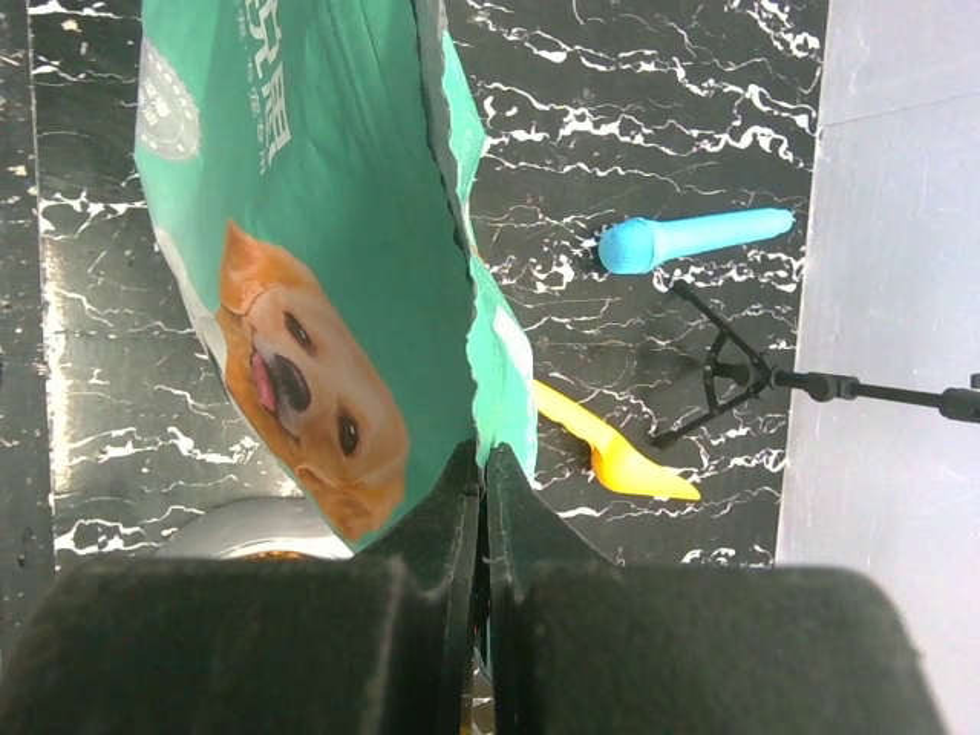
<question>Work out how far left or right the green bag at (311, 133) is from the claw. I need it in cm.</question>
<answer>The lateral shift required before the jaws line up with the green bag at (311, 133) is 3.9 centimeters left.</answer>
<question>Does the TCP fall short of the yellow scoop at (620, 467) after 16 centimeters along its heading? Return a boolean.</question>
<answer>True</answer>
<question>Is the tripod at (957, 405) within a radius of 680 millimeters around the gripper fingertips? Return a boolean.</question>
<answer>True</answer>
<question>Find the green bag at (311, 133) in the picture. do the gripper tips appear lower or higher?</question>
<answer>The gripper tips are lower in the picture.</answer>
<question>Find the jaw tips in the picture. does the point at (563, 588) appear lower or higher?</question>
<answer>In the picture, the point at (563, 588) appears lower than the jaw tips.</answer>
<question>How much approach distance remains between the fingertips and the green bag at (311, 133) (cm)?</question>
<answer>The axial distance from the jaws to the green bag at (311, 133) is 4.5 centimeters.</answer>
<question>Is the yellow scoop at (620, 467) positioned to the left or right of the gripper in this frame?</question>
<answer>The yellow scoop at (620, 467) lies to the gripper's right.</answer>
